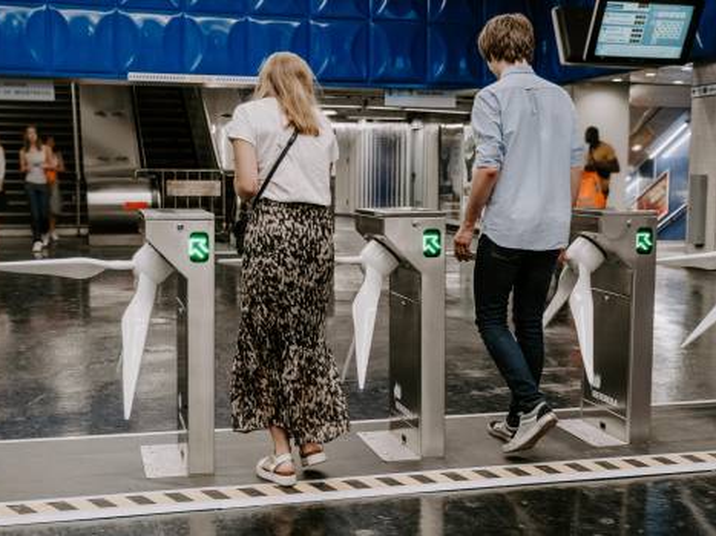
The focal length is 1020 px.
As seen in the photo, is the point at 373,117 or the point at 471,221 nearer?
the point at 471,221

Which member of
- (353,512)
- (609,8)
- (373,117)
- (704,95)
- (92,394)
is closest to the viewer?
(353,512)

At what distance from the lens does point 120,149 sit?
1682 centimetres

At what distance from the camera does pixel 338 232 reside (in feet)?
60.8

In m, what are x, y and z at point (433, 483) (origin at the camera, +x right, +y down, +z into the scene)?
(0.27, 0.76, 3.60)

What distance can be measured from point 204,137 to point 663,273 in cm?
848

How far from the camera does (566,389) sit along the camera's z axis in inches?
212

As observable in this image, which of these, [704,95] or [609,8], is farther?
[704,95]

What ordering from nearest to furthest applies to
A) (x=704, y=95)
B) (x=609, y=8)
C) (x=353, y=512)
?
(x=353, y=512), (x=609, y=8), (x=704, y=95)

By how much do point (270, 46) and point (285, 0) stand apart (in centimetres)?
61

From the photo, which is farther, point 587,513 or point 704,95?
point 704,95

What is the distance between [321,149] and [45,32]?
983 cm

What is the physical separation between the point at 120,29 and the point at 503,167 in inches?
382

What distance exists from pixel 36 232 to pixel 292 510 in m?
10.3

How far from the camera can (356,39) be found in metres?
13.2

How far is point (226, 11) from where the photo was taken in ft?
42.0

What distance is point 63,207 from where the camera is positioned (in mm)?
16660

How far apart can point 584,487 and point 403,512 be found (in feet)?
2.33

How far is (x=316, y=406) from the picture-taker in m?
3.59

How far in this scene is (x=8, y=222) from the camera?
16317mm

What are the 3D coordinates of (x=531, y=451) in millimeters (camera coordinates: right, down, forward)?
(689, 729, 4050)

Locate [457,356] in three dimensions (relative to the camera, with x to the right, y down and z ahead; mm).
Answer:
(618, 547, 6312)

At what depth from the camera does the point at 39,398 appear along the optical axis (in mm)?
5025
